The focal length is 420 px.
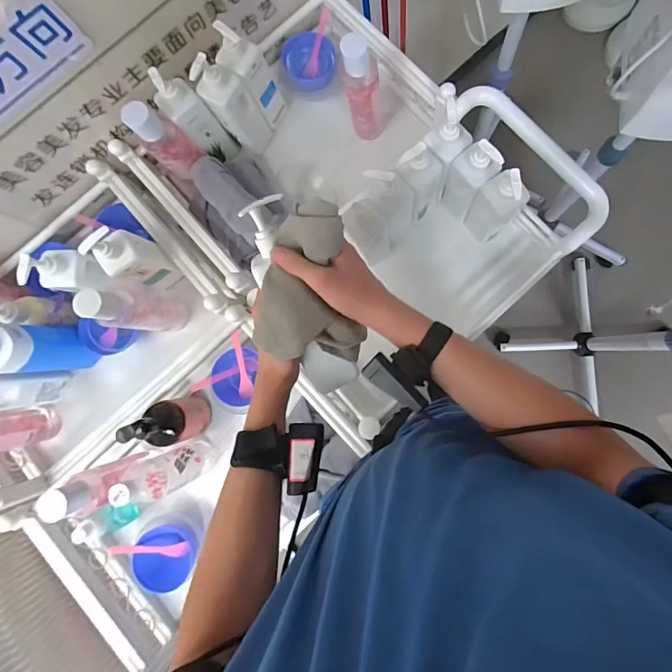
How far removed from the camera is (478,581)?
0.788 feet

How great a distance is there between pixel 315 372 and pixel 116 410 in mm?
504

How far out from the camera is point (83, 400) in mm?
878

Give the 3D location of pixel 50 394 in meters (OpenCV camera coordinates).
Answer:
(-0.507, 0.099, 0.840)

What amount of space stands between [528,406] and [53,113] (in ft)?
2.458

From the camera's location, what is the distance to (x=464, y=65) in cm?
122.6

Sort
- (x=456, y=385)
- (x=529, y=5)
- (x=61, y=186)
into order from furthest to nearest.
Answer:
(x=61, y=186) > (x=529, y=5) > (x=456, y=385)

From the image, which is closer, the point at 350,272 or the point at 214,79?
the point at 350,272

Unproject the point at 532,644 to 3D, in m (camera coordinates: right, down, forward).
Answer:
(0.091, 0.140, 0.198)

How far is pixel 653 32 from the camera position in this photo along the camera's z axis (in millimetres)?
542

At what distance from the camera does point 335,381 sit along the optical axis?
0.512 metres

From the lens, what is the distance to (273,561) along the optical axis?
434 millimetres

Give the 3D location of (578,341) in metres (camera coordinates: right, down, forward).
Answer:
(0.761, 0.015, 1.247)

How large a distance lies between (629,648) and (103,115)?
0.866m

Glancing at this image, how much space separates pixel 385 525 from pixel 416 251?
1.806 feet

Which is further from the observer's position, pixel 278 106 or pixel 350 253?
pixel 278 106

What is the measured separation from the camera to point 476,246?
75.5 cm

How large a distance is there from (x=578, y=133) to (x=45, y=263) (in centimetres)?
178.0

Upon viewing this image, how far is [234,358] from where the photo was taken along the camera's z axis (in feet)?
2.517

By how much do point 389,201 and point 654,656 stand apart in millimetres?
542

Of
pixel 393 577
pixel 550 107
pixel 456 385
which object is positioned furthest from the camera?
pixel 550 107

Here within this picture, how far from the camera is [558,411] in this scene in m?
0.365

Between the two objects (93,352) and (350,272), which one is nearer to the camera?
(350,272)
